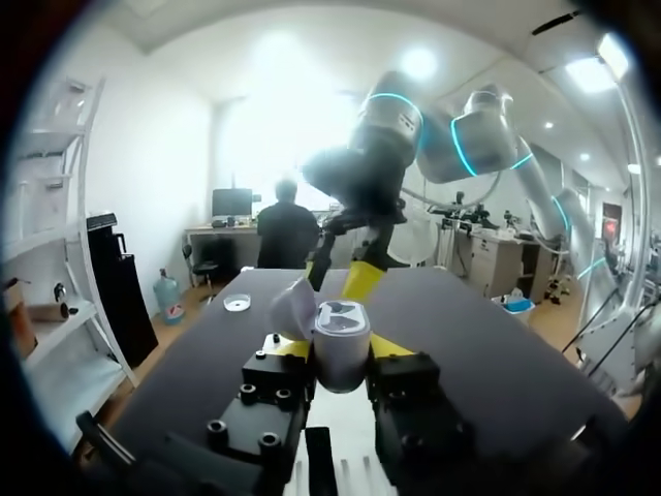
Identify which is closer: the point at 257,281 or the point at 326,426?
the point at 326,426

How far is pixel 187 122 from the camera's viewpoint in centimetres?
175.0

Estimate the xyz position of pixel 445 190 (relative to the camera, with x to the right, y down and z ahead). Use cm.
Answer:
(150.2, -88.8, 275.5)

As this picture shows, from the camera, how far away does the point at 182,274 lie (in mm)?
2018

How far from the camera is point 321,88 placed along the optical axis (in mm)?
2317

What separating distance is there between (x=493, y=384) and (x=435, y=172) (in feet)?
1.093

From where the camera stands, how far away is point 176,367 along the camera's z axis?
0.218 m

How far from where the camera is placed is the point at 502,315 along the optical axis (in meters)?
0.366

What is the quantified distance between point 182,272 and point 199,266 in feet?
1.708

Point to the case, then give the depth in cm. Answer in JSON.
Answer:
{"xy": [341, 342], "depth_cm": 8.2}

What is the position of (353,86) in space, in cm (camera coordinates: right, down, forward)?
(17.9, -221.1, 226.3)

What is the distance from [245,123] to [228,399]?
3.289 m

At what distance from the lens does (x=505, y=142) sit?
0.208 meters

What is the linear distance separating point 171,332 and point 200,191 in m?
1.850

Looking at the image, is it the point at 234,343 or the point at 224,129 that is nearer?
the point at 234,343

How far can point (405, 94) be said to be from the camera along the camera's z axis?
242 mm

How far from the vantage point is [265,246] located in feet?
5.633

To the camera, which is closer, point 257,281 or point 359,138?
point 359,138
